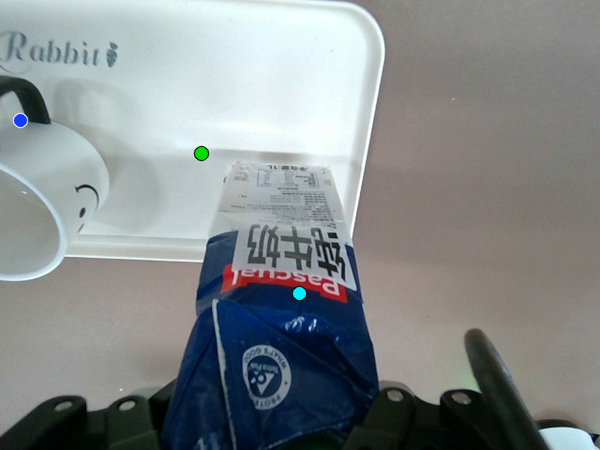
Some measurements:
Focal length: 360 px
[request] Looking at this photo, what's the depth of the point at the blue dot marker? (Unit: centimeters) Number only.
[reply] 25.8
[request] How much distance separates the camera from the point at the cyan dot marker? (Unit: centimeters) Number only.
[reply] 12.5
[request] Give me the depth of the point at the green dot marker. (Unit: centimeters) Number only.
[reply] 29.8
